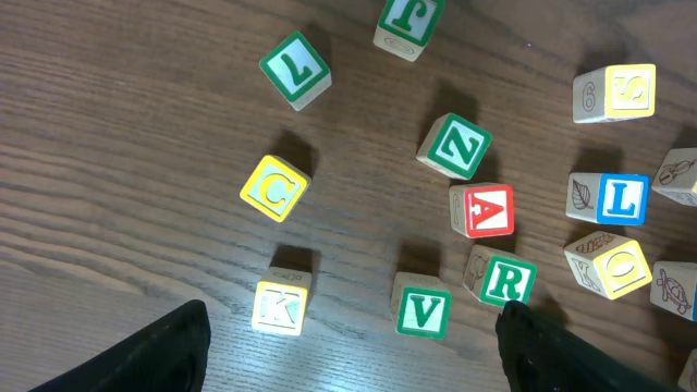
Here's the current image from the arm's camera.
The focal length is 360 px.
**Question:** What is the forward (approach-axis) distance from the jaw tips to the light-wood cube at (611, 270)?
**Answer:** 10.2 centimetres

**Question:** Relative to the gripper, how far over to the left or right is the yellow-faced cube at (277, 184)?
**Answer:** Left 4.2 centimetres

**Question:** distance camera the yellow-faced cube at (277, 184)
**Answer:** 20.4 centimetres

**Question:** Identify whether the light-wood cube at (611, 270) is left or right of the gripper in the image.
**Answer:** Right

